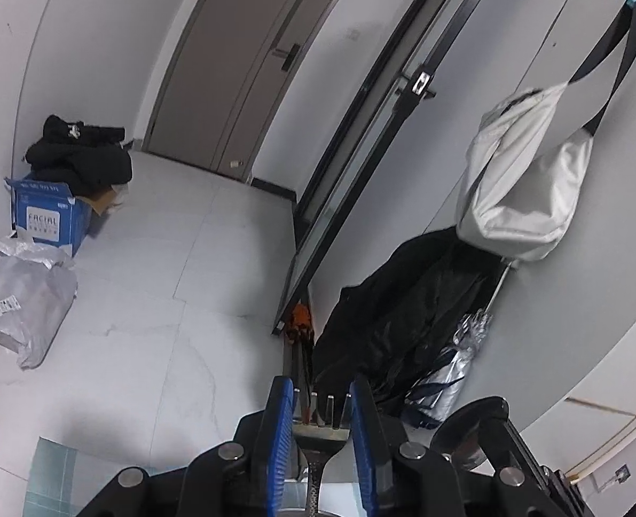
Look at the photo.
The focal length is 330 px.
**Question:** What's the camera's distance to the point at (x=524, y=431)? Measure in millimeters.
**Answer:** Roughly 360 millimeters from the viewpoint.

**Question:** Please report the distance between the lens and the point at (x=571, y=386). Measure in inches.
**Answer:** I'd estimate 12.5 inches.

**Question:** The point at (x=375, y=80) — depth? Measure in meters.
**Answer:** It's roughly 1.811 meters from the lens.

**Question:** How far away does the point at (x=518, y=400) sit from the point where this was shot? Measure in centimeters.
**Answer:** It's about 38.9 centimeters away.

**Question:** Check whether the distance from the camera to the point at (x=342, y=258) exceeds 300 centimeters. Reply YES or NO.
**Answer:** NO

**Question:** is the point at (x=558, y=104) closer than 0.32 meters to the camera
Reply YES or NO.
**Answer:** NO

